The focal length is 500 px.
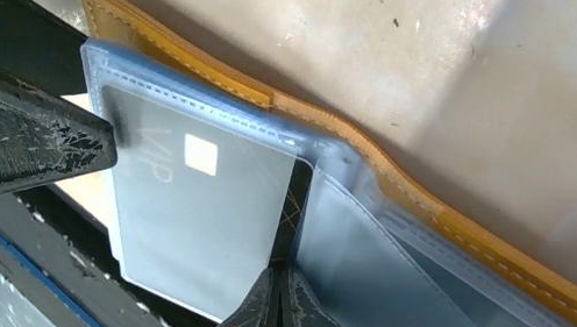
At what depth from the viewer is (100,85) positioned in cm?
12.9

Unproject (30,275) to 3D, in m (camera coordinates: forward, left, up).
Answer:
(0.298, 0.155, -0.067)

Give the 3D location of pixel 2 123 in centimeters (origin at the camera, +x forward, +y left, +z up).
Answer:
(11.3, 6.3, 0.9)

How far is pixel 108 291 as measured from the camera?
0.825ft

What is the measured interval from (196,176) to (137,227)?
0.04 metres

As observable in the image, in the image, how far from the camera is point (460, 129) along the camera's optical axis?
96 millimetres

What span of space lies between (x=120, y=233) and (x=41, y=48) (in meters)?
0.06

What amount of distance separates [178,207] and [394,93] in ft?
0.24

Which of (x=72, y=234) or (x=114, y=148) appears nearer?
(x=114, y=148)

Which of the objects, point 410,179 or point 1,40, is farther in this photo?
point 1,40

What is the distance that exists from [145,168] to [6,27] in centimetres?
4.9

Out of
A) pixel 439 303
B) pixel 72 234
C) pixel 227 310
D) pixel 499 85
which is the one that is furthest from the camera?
pixel 72 234

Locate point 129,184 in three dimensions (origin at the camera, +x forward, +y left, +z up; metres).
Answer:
(0.147, 0.046, -0.006)

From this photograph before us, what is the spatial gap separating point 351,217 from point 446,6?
49mm

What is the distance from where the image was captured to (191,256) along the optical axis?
15.4cm

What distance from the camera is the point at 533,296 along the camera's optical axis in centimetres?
10.0

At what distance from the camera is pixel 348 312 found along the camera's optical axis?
0.427 feet

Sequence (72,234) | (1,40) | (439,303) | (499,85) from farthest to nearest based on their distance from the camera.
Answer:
(72,234)
(1,40)
(439,303)
(499,85)

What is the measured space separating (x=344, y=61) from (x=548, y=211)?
0.05m

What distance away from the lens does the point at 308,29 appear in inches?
4.13

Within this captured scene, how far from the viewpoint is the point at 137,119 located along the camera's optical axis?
0.428 feet

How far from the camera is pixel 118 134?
0.14m
